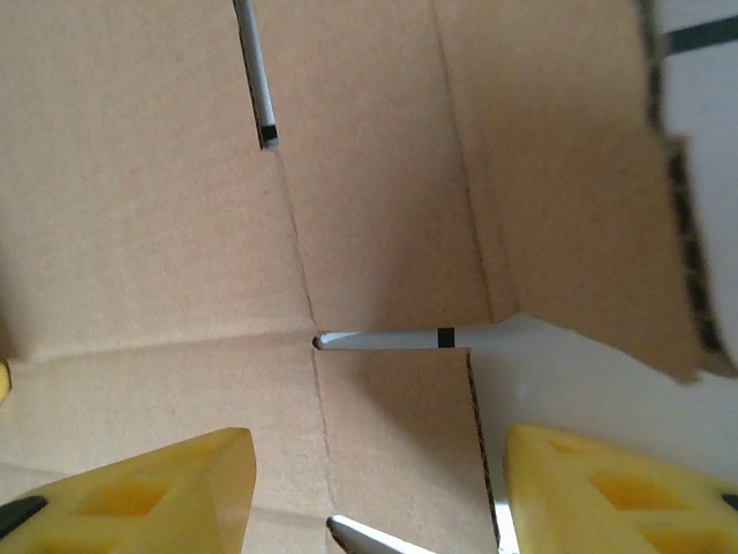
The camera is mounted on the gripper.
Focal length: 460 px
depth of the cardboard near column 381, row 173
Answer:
0.108 meters.
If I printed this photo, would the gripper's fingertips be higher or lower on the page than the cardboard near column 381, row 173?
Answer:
Lower.
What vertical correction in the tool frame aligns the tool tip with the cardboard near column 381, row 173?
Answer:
Up: 0.047 meters.
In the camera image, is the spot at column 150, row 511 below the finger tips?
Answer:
Yes.
